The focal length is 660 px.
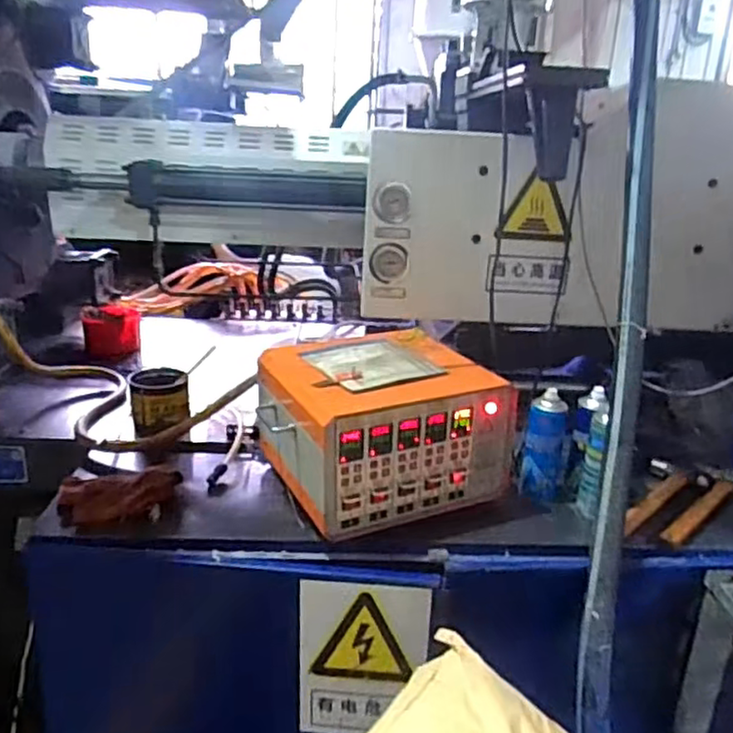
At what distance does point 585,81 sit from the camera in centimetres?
103.7

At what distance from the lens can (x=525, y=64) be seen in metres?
1.040

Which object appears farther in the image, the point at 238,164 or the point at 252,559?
the point at 238,164

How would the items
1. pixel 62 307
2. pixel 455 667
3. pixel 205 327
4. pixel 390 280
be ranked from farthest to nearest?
1. pixel 205 327
2. pixel 62 307
3. pixel 390 280
4. pixel 455 667

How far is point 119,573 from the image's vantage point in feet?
4.721

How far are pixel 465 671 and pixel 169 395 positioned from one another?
0.823m

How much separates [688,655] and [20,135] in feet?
5.597

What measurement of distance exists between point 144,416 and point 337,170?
26.56 inches

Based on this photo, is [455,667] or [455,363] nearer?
[455,667]

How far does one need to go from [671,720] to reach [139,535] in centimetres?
93.2

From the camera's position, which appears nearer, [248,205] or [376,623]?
[376,623]

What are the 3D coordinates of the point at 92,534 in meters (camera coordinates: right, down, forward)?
(-0.441, 0.271, 1.059)

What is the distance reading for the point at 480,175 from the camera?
1222mm

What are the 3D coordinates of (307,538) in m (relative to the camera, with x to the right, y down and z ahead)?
(-0.095, 0.275, 1.054)

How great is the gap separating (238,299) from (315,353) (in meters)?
1.143

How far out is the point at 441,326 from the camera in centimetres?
159.2

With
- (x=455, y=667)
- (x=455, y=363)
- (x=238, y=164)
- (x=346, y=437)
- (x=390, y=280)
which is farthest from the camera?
(x=238, y=164)

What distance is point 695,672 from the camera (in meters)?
1.069

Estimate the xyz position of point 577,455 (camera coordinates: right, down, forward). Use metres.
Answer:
(0.378, 0.159, 1.180)

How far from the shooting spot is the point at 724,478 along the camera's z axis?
4.024 feet

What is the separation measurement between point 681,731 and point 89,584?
3.851 ft

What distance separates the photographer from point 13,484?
1303mm

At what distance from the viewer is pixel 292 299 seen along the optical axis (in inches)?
86.27
